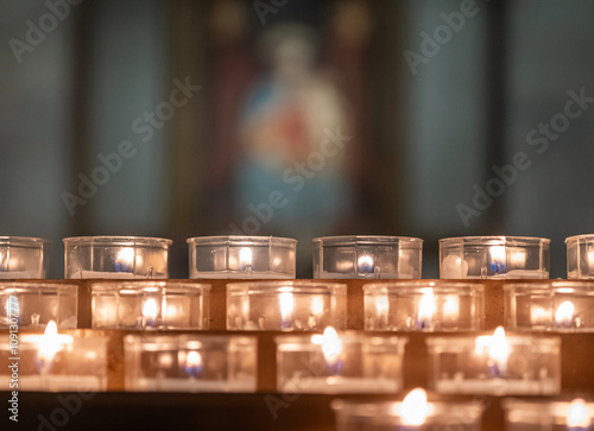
Q: Who's closer to the camera, the glass candle holder near [339, 362] or the clear glass cup near [367, 257]?
A: glass candle holder
Q: What's the z-distance of the white wax near [189, 385] from the camera (centimeters)? Number only.
A: 37.5
Q: Estimate the distance from the camera to the candle rim near [392, 409]. Use centimeters. Number only.
A: 32.4
Q: Of pixel [333, 302] and pixel [428, 138], which is a longer way from the camera?
A: pixel [428, 138]
